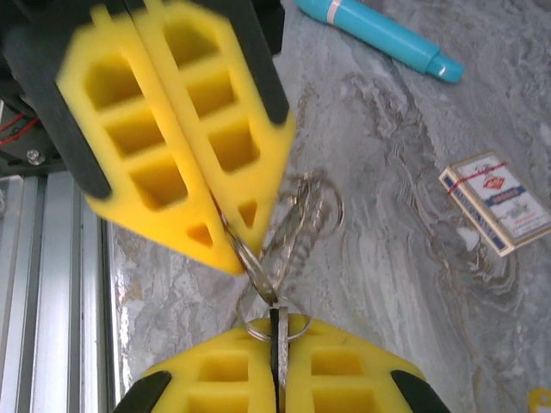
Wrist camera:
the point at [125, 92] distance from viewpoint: 3 inches.
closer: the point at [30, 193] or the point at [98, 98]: The point at [98, 98].
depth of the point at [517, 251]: 11 inches.
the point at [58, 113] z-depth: 3 inches.
